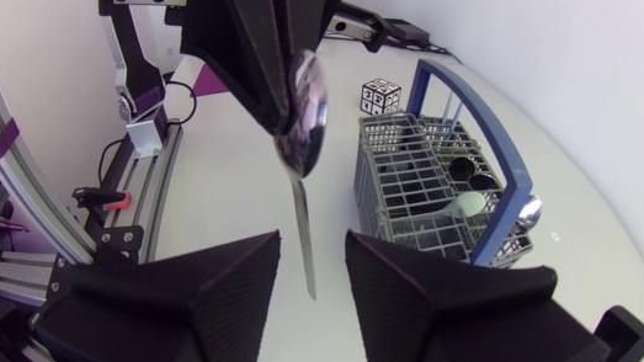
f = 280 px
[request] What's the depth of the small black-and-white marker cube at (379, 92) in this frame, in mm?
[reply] Around 532 millimeters.
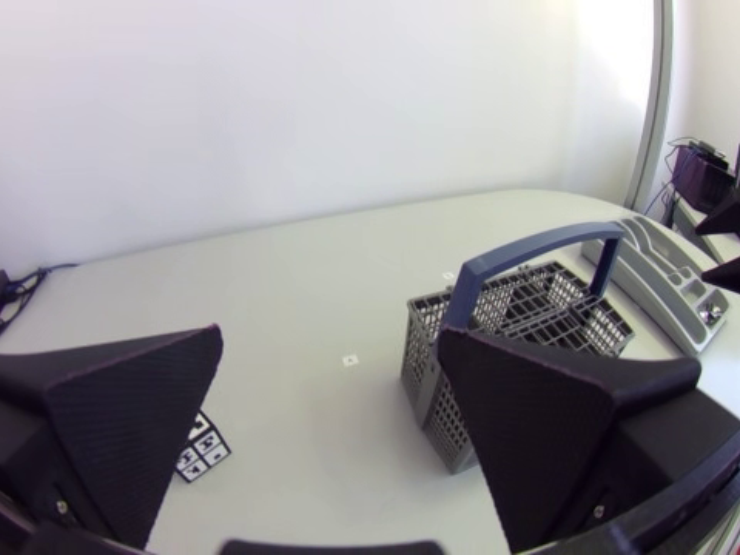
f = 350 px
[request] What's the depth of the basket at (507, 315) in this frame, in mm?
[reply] Around 331 millimeters.
